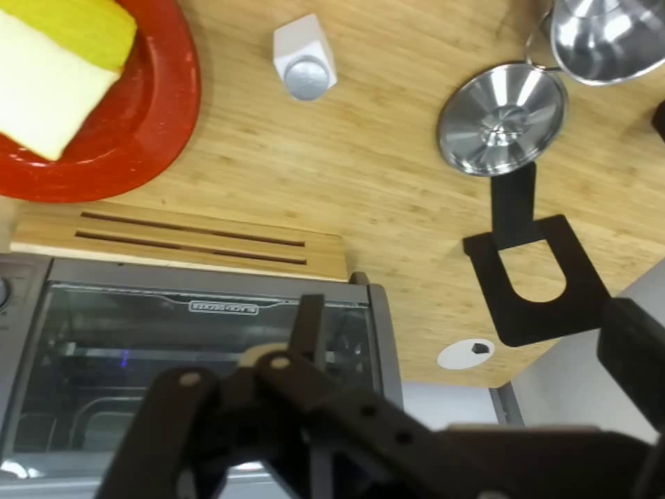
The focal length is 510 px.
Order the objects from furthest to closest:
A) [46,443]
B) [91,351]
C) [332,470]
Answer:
1. [91,351]
2. [46,443]
3. [332,470]

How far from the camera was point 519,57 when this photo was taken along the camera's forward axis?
1.391 feet

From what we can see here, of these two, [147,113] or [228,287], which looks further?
[228,287]

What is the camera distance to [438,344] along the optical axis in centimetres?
80.8

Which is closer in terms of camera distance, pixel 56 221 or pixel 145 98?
pixel 145 98

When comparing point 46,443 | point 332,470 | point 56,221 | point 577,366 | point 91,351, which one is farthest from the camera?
point 577,366

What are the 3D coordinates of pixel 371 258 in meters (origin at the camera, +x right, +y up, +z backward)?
(0.048, -0.011, -0.620)

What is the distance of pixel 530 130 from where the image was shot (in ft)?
1.577

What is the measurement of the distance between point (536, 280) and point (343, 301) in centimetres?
32.1

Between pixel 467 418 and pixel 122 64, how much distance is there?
81.1 centimetres

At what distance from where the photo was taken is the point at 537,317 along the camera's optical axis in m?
0.498

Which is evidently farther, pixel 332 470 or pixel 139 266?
pixel 139 266

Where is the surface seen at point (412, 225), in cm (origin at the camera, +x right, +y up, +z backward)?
(9.2, 2.7, -57.8)

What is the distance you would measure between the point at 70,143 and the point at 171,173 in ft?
0.276

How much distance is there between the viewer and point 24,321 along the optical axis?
1.400 feet

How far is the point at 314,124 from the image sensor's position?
46.1 cm

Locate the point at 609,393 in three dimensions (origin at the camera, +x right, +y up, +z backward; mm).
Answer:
(470, -244, -827)

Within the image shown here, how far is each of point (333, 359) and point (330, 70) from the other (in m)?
0.272

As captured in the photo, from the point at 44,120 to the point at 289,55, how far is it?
0.647 feet

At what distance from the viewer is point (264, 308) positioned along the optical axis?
494mm

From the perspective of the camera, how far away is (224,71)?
1.367 feet

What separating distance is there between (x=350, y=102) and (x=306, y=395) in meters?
0.379

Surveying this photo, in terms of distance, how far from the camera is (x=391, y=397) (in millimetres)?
465
